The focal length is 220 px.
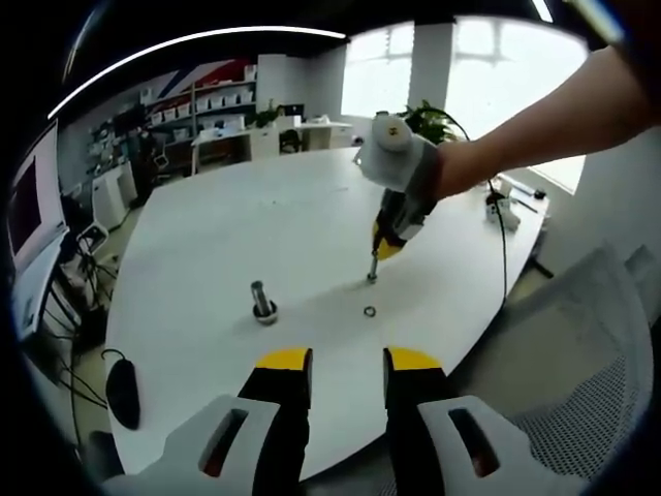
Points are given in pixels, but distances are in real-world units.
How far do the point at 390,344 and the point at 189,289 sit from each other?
34.6 centimetres

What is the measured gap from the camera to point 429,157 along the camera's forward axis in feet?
0.65

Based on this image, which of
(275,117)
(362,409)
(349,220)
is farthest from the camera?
(275,117)

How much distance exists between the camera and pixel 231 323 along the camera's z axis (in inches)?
10.91

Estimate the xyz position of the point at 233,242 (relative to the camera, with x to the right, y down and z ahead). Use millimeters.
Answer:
(-240, -23, 431)

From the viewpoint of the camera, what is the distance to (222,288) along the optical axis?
1.073ft

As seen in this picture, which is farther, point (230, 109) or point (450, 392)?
point (230, 109)

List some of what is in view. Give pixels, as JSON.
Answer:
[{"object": "ceiling light strip", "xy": [196, 36]}, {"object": "windows", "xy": [485, 72]}]

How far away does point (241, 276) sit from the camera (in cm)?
35.4

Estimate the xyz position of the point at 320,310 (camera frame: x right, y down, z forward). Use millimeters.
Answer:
(-35, 84, 314)

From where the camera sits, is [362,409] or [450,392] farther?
[362,409]

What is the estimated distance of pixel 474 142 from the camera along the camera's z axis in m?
0.19

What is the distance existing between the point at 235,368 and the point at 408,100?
3252 mm

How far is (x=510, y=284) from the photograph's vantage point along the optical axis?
1.224 ft

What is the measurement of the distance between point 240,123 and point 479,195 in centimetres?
314.0

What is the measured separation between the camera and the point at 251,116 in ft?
8.85

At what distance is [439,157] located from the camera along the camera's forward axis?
0.21m

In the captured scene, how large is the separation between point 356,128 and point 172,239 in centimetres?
397.3
